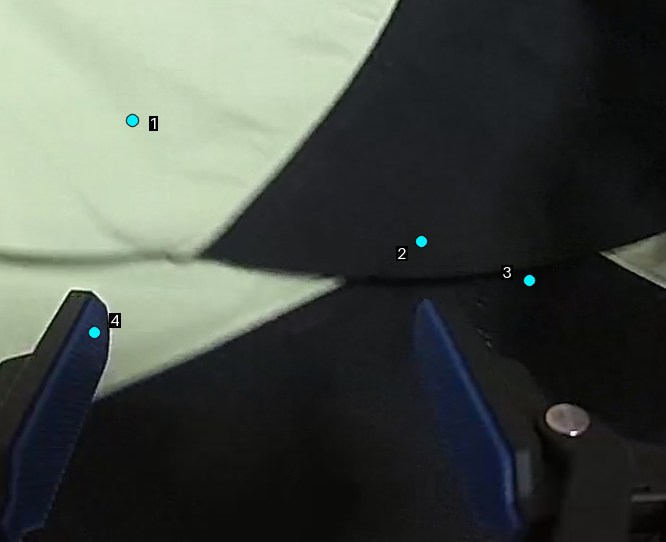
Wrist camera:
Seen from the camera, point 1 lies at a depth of 22 cm.
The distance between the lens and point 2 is 24 cm.
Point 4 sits 11 cm from the camera.
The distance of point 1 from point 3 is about 18 cm.
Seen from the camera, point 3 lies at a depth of 25 cm.
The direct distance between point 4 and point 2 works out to 16 cm.
